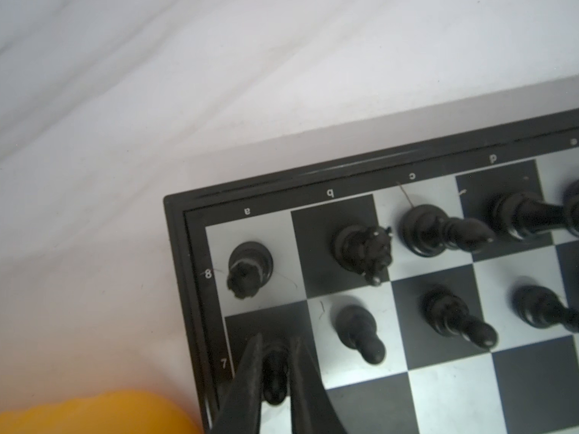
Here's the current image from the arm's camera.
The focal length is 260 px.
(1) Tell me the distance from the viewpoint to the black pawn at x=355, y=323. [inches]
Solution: 3.9 in.
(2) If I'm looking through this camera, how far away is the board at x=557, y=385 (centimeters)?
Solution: 10.7 cm.
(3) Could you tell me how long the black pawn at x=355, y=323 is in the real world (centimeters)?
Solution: 2.3 cm.
